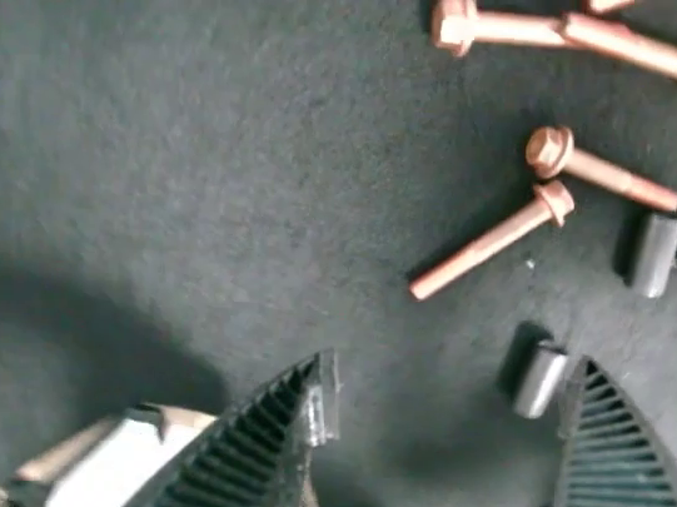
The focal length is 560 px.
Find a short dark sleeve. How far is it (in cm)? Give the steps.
Position in the image: (538, 379)
Edge pixels: (524, 418), (557, 346)
Size in pixels = sqrt((557 - 524)^2 + (418 - 346)^2) = 79 px
Real size ≈ 3.8 cm
Depth = focal length * real size / size in pixels = 560 * 3.8 / 79 = 26.9 cm
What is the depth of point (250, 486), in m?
0.092
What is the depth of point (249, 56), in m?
0.207
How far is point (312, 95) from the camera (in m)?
0.212
